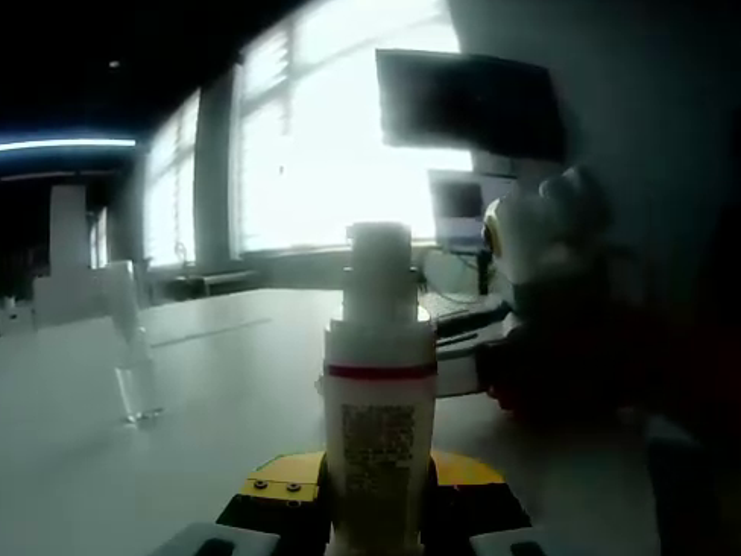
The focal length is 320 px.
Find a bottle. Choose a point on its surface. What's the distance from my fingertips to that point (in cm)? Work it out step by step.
Where the fingertips would meet: pixel (356, 439), depth: about 12.4 cm
Bottle: pixel (378, 356), depth: about 7.3 cm
Ahead = object depth - fingertip depth = 7.3 - 12.4 = -5.1 cm
Right of the fingertips: about 0.6 cm
Down from the fingertips: about -4.1 cm
Total distance = sqrt(ahead^2 + right^2 + down^2) = sqrt((-5.1)^2 + 0.6^2 + (-4.1)^2) = 6.6 cm
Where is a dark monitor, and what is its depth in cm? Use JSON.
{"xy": [442, 99], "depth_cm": 79.4}
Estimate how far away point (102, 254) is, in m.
3.859
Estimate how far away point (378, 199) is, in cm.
146.9
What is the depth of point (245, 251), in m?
2.133
